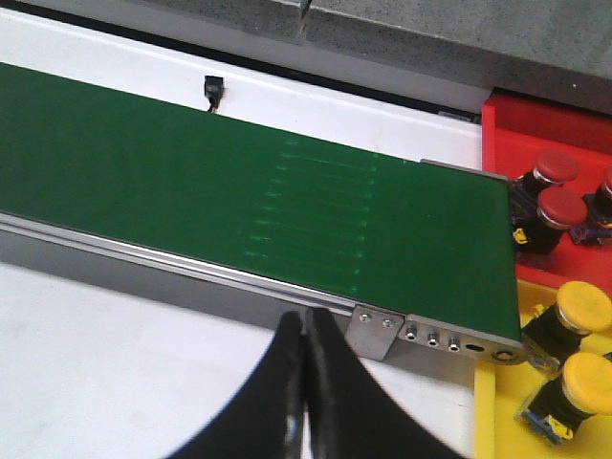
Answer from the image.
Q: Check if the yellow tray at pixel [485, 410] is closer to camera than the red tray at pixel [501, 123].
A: Yes.
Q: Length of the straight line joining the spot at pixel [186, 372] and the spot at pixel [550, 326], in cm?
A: 26.0cm.
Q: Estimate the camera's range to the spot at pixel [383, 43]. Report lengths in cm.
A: 50.0cm.
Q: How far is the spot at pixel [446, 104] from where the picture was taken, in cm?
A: 55.5cm.
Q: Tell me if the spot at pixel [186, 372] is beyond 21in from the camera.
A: No.
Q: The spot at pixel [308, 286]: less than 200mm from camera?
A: No.
